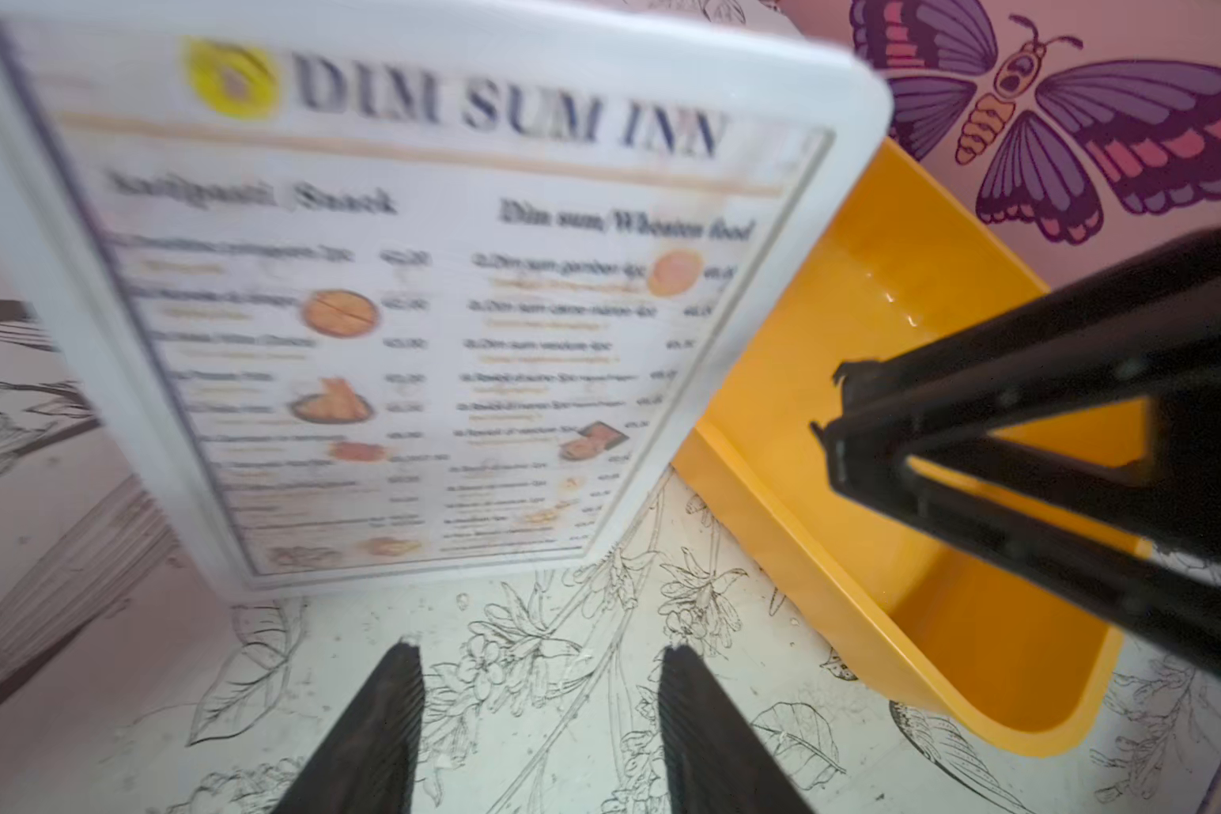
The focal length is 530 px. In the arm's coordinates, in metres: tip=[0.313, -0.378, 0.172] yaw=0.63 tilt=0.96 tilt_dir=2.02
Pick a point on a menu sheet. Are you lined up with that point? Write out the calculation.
Menu sheet: at (425, 266)
Spot straight below the gripper: (456, 668)
Offset right in the image ≈ -0.028 m
Offset up in the image ≈ 0.074 m
Image right, in the arm's axes = (cos(yaw), sin(yaw)) = (cos(0.63), sin(0.63)) = (0.808, 0.589)
Image up, in the arm's axes = (-sin(yaw), cos(yaw)) = (-0.589, 0.808)
Move = offset right * image right + offset up * image up = -0.028 * (0.808, 0.589) + 0.074 * (-0.589, 0.808) = (-0.066, 0.043) m
New position = tip + move = (0.313, -0.378) + (-0.066, 0.043) = (0.247, -0.335) m
Distance to move = sqrt((-0.066)^2 + 0.043^2) = 0.079 m
Lined up (within 0.02 m)? 0.079 >= 0.02, so no
